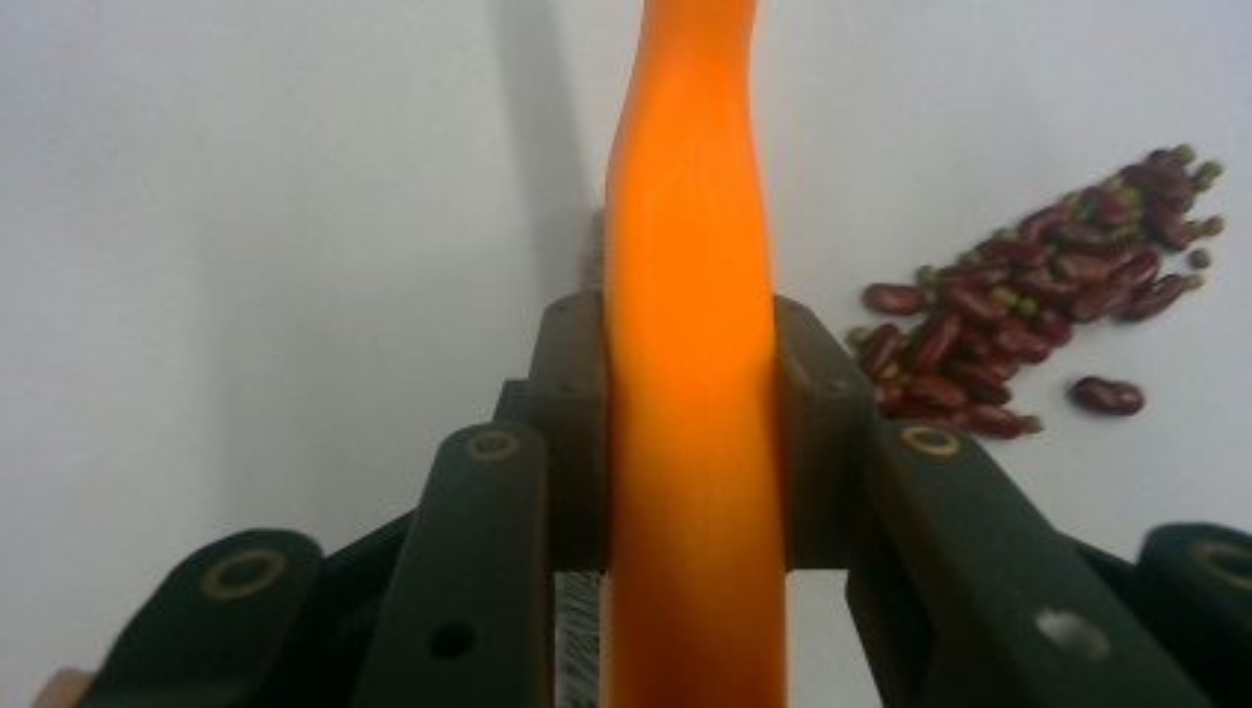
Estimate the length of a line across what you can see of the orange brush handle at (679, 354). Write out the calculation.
Actual span ≈ 2.2 cm
Opposite edges: (609, 354), (772, 354)
Span in pixels = 772 − 609 = 163 px
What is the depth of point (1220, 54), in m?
0.177
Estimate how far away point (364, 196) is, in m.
0.153
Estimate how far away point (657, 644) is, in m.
0.077
